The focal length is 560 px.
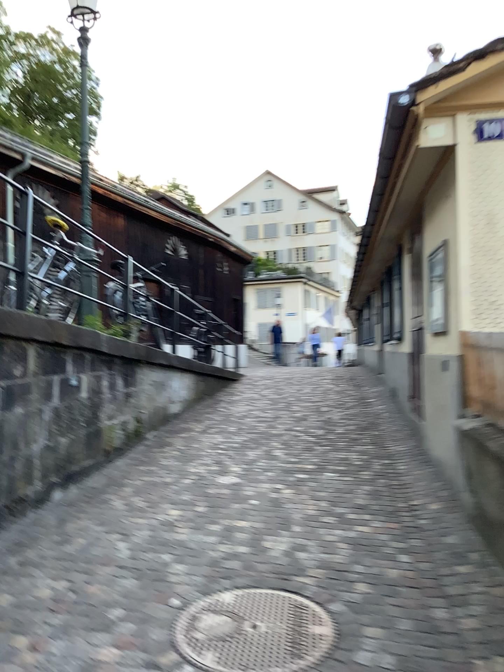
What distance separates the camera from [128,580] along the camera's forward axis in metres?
2.92

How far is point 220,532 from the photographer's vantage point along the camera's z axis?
11.6ft

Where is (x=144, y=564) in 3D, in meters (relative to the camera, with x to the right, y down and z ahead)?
(-0.59, 1.30, 3.10)

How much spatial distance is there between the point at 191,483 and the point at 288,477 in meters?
0.82

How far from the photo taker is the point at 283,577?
295 cm

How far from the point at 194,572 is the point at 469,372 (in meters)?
2.14

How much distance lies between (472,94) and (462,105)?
0.33 ft

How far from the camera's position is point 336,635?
2.43m

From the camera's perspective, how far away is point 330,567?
10.0ft

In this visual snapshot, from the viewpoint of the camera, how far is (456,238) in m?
4.16

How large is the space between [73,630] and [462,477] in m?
2.38

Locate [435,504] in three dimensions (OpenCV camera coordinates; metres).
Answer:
(1.32, 1.25, 3.99)

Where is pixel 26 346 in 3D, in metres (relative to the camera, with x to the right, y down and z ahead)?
(-1.59, 0.13, 3.96)

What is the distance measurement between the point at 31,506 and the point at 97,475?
827mm

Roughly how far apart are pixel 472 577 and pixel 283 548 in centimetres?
104

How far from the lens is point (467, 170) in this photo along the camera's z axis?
4016mm

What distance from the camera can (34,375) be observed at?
4055 mm

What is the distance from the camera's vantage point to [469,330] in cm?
393
